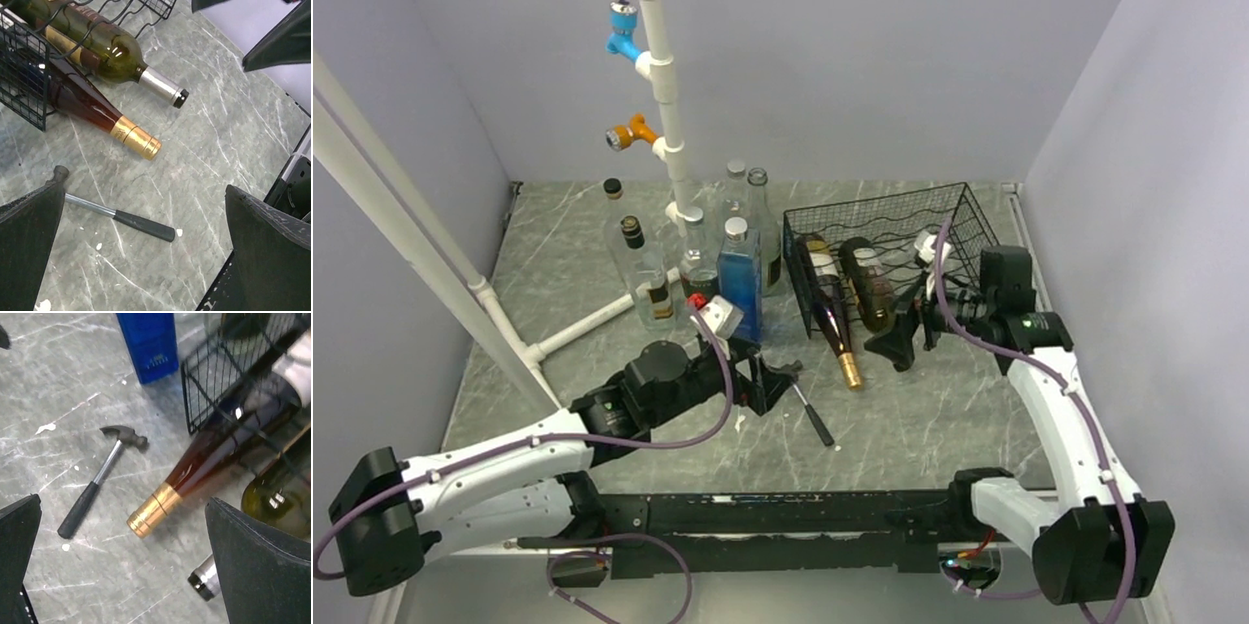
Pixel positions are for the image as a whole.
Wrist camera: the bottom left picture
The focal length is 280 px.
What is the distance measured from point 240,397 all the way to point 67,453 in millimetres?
238

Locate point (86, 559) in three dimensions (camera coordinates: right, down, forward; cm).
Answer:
(-8.7, 11.5, 35.0)

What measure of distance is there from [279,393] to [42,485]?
314 millimetres

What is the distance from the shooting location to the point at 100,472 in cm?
36.7

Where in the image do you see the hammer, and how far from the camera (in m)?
[86, 497], 0.360 m

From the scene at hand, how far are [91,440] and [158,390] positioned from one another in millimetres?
118

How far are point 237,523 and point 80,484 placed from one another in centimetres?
30.3

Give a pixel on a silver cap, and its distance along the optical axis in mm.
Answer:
[207, 575], 262 mm

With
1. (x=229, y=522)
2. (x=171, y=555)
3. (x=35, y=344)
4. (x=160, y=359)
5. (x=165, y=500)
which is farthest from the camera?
(x=35, y=344)

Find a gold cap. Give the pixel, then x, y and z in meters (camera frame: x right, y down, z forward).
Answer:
(154,509), at (-0.001, 0.044, 0.302)

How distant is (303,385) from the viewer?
0.296 meters

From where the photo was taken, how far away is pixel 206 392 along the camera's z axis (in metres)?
0.389

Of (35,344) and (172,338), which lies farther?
(35,344)

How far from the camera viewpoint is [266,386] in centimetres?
29.5

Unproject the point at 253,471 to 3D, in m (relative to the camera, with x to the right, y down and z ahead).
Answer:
(0.118, 0.004, 0.352)

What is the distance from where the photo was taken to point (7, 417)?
426mm

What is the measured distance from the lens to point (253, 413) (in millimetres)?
297

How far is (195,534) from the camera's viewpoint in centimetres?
34.2

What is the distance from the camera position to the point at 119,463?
1.244 ft

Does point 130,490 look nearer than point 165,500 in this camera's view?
No
